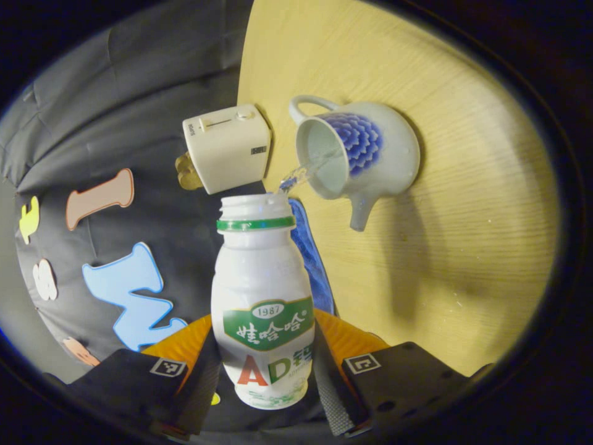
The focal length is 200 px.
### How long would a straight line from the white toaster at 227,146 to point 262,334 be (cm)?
35.8 centimeters.

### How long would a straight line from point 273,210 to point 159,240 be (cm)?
53.0 centimeters.

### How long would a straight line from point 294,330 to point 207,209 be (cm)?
51.4 centimeters.

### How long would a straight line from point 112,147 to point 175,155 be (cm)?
27.9 centimeters.

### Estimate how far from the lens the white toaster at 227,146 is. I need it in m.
0.332 meters.

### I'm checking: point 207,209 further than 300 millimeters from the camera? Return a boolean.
True

